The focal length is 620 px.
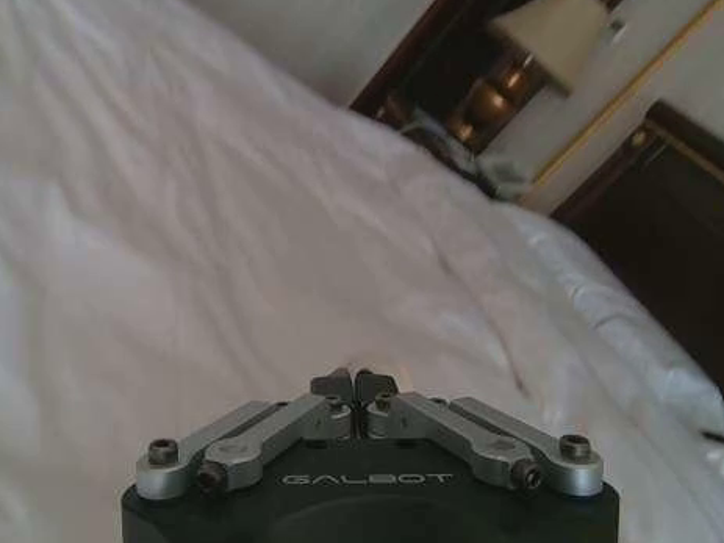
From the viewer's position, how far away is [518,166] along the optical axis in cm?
246.1

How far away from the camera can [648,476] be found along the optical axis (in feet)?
2.945

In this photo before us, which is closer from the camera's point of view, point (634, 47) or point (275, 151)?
point (275, 151)

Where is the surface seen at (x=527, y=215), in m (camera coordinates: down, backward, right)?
(-0.178, -1.967, 0.517)

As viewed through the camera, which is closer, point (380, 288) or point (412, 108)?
point (380, 288)

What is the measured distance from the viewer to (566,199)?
2.334 metres

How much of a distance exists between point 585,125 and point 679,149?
1.412ft

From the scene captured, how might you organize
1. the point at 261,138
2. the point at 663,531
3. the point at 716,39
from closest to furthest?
the point at 663,531 → the point at 261,138 → the point at 716,39

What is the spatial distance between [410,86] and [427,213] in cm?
252.7

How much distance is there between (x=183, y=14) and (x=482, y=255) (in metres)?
0.792

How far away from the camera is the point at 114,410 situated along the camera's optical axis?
424 millimetres

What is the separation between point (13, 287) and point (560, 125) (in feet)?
7.922

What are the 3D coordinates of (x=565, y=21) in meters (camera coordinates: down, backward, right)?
(-0.922, -2.276, 0.746)

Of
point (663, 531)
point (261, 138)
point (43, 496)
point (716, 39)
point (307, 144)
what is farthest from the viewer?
point (716, 39)

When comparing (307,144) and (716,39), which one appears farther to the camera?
(716,39)

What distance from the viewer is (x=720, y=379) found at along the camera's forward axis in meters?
1.783

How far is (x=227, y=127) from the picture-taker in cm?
95.5

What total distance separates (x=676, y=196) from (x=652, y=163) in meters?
0.157

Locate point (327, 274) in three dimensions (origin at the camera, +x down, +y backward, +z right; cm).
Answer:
(0.4, -81.1, -4.6)

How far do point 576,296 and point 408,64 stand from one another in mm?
2298

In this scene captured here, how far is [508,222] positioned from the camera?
1.710 metres

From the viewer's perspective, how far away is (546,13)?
2.298 metres

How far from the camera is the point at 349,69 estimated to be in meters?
3.636
